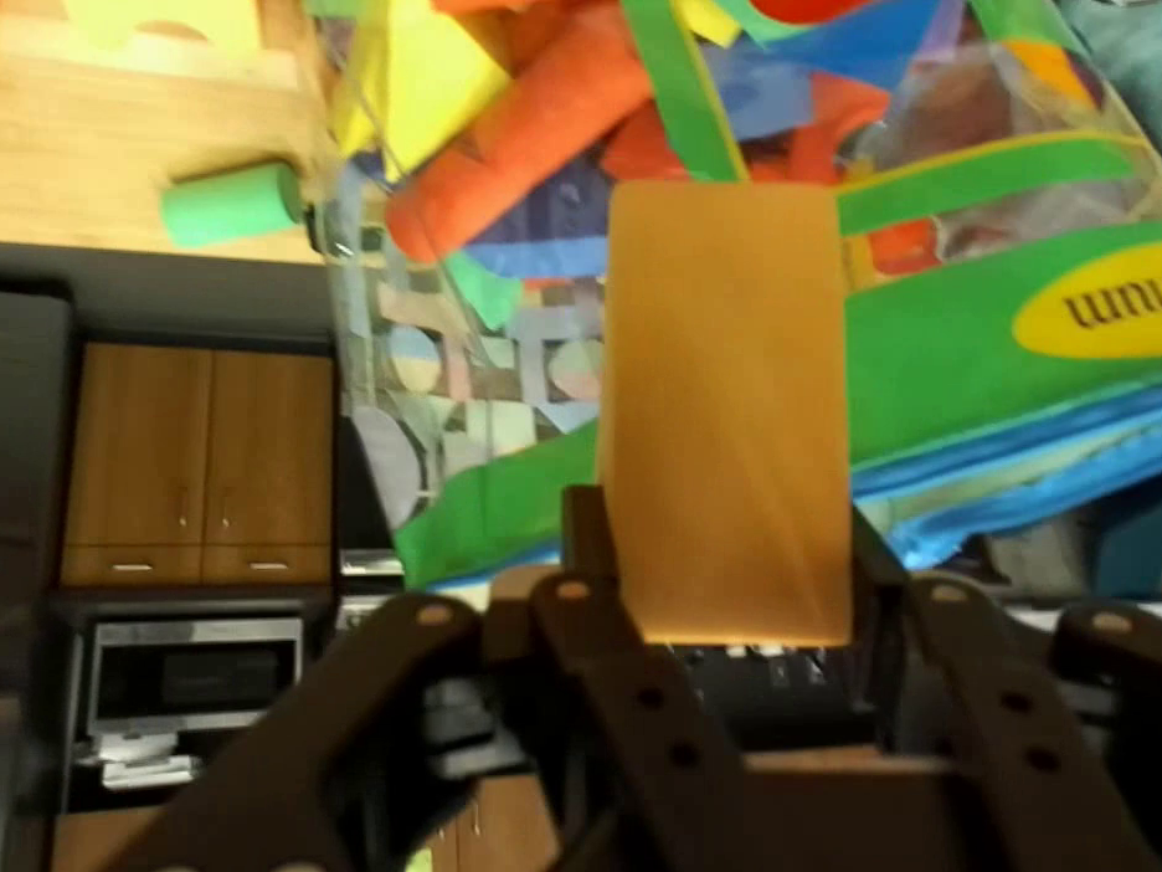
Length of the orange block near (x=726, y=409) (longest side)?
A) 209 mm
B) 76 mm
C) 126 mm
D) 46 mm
B
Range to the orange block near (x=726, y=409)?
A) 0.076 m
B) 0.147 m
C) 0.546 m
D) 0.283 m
B
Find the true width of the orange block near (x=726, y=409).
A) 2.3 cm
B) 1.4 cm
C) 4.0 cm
C
